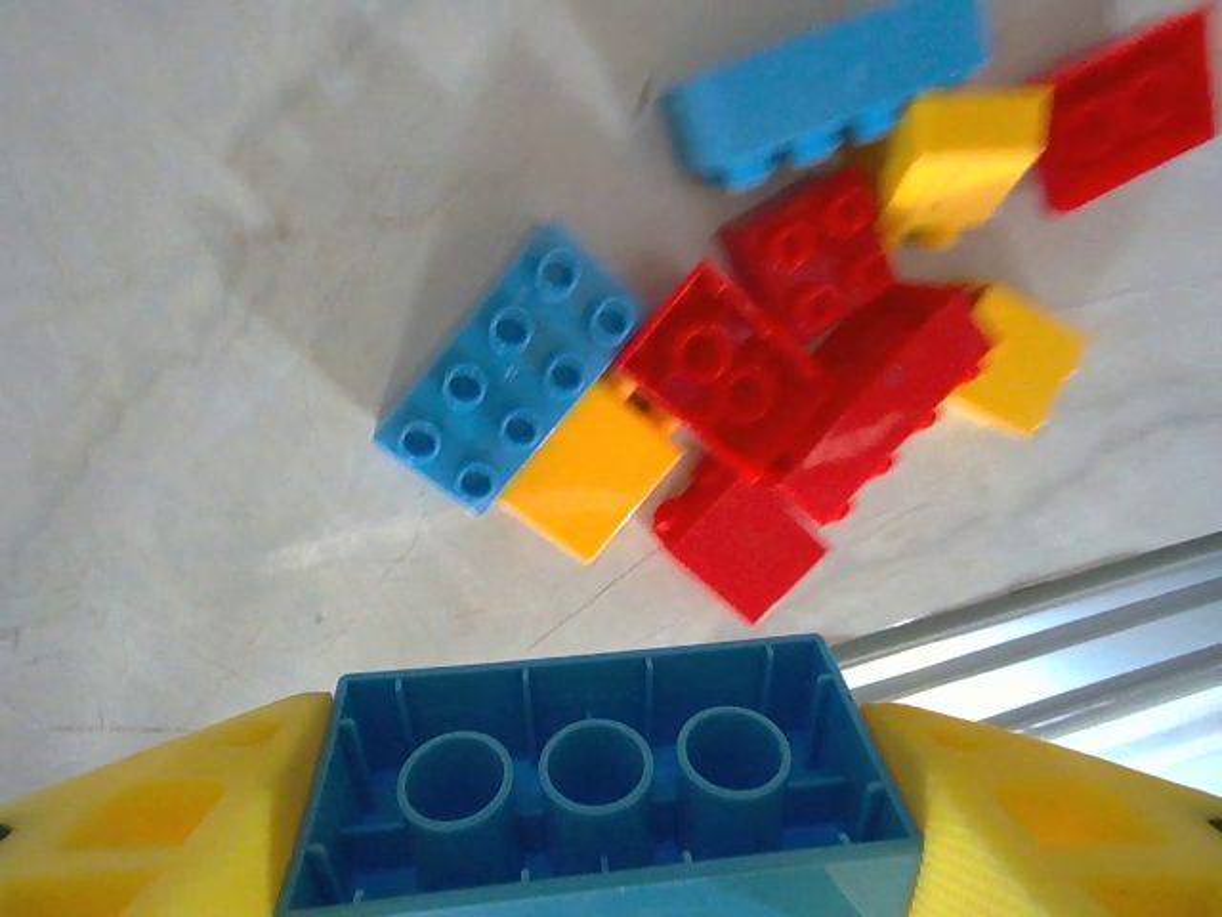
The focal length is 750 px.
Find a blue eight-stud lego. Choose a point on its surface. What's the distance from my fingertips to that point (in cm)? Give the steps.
Where the fingertips would meet: at (606, 744), depth ≈ 9.3 cm
Blue eight-stud lego: at (508, 367), depth ≈ 16.9 cm
Ahead = object depth − fingertip depth = 16.9 − 9.3 = 7.6 cm
Right of the fingertips ≈ -2.1 cm
Down from the fingertips ≈ -5.6 cm
Straight-line distance = √(ahead² + right² + down²) = √(7.6² + (-2.1)² + (-5.6)²) = 9.7 cm
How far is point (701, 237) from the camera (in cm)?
18.9
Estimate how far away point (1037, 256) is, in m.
0.21
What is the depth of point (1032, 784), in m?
0.07
